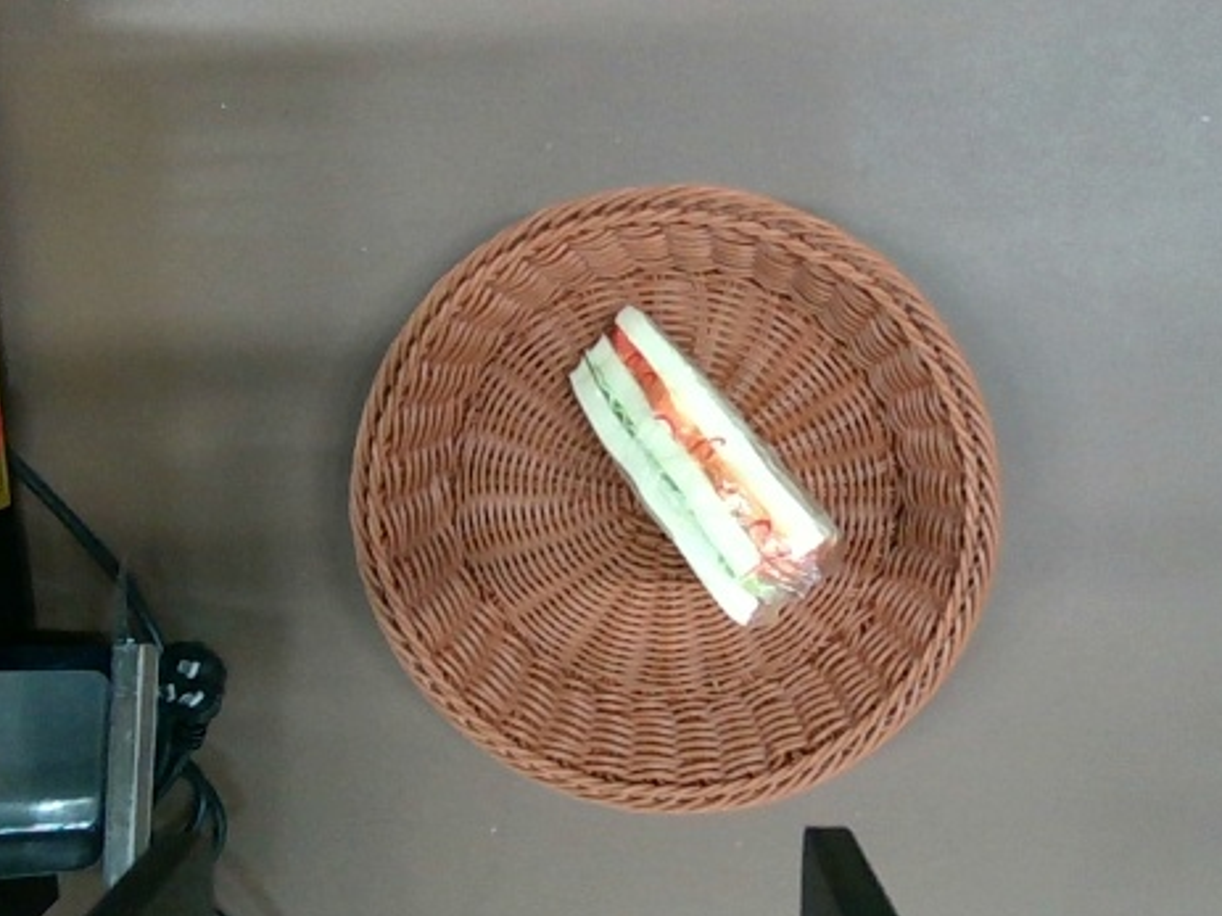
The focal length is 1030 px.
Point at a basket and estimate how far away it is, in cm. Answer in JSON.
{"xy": [542, 611], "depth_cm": 51.9}
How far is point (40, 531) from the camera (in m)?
0.538
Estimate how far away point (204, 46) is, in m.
0.489
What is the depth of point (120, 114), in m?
0.497
